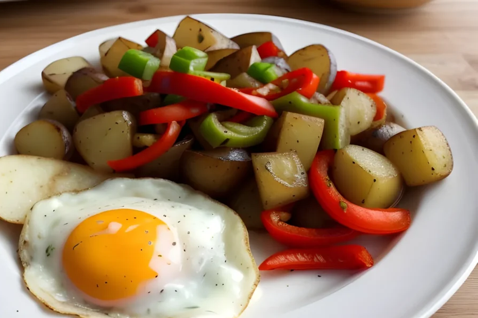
The vector from the potato chunk seen at [215, 170] to the roasted potato seen at [30, 183] has a length of 94 mm.
In the real scene, the red bell pepper strip seen at [208, 92] and the green bell pepper strip seen at [320, 111] are separated by 59 mm, point to point.
The distance from the camera to the red bell pepper strip seen at [208, 92] is 355 mm.
